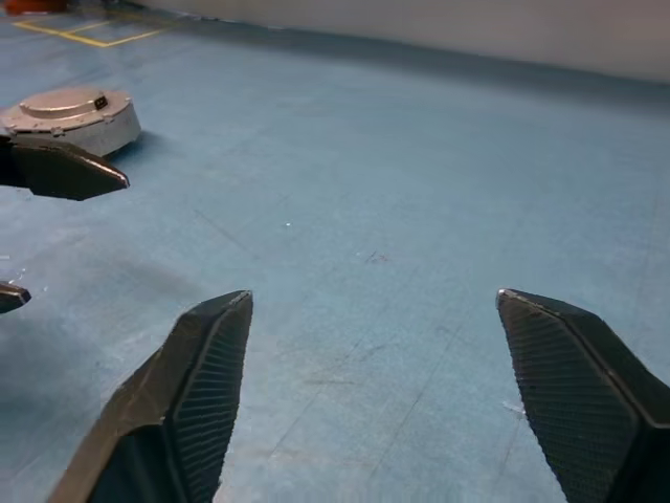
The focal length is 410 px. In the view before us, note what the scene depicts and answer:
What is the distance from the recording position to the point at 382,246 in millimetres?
276

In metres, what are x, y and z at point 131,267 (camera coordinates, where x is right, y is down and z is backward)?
(-0.127, 0.010, -0.262)

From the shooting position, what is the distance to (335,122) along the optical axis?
429 millimetres

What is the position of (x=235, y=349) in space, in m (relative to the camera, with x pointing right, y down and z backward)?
(-0.019, 0.020, -0.084)

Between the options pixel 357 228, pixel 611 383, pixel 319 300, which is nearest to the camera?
pixel 611 383

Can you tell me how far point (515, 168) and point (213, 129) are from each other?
0.29 m

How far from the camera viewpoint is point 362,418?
18.5 centimetres

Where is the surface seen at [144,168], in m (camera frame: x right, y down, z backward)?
(-0.164, -0.075, -0.365)

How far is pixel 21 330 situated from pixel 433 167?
1.045 ft

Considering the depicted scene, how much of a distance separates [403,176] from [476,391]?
0.663 ft

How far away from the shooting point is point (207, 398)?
7.1 centimetres

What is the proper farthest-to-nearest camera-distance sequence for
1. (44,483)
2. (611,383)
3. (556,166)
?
(556,166) → (44,483) → (611,383)

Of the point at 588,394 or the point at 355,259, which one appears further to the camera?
the point at 355,259

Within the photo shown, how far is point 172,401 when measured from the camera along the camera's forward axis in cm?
6.3

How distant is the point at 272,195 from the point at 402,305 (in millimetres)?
144

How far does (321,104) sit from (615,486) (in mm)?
456

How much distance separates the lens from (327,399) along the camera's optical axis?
19.4 cm

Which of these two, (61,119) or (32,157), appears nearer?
(32,157)

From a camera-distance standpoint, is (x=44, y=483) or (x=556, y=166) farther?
(x=556, y=166)

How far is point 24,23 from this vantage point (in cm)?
86.5

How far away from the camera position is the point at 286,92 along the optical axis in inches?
19.71

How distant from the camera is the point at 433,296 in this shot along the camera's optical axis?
24.1 cm

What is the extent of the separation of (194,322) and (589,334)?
2.87 inches
